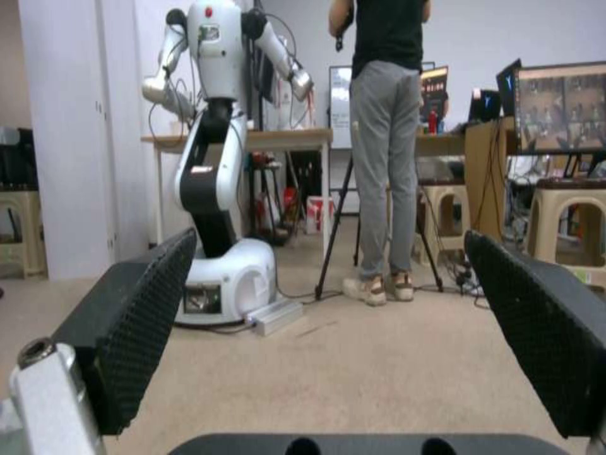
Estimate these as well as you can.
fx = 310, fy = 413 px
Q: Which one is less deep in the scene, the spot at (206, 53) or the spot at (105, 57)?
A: spot at (206, 53)
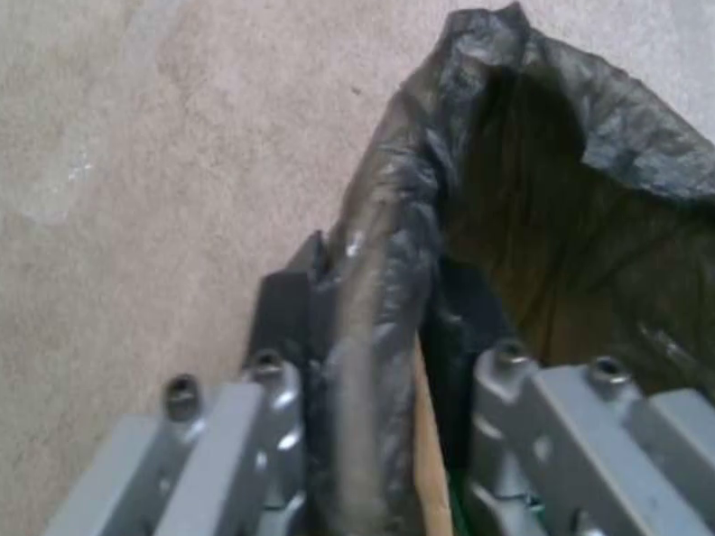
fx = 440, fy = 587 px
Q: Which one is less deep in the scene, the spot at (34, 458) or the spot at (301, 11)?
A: spot at (34, 458)
